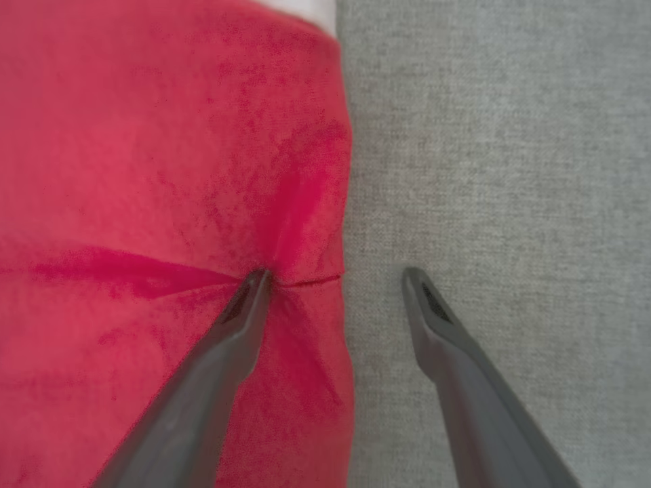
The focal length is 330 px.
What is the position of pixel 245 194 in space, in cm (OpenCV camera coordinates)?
(-2.6, -1.6, 11.1)

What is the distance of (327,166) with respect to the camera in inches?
4.16

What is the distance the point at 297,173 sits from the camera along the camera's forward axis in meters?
0.109

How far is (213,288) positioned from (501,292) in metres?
0.092

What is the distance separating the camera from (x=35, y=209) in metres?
0.116

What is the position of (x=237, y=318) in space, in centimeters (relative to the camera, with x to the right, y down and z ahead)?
(-2.3, 2.0, 8.8)

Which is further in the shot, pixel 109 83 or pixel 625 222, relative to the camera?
pixel 109 83

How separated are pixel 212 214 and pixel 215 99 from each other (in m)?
0.037

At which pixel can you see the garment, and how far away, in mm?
[115, 204], 117 mm

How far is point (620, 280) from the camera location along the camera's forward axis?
0.091 m

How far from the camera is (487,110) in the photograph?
0.099 meters

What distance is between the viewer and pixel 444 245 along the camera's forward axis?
10.1 cm

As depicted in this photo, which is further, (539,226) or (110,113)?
(110,113)

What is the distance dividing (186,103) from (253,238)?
0.163 ft

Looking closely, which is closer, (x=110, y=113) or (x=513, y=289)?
(x=513, y=289)

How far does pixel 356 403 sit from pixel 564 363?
0.067 metres

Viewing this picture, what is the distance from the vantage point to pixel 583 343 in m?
0.093

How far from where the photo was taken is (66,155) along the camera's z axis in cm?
11.7
